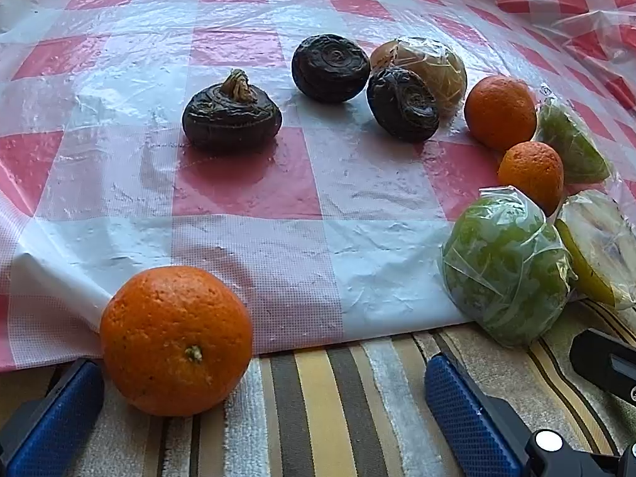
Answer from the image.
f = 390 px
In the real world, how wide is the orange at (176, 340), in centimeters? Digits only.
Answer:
3.9
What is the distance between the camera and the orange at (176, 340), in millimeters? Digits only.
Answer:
88
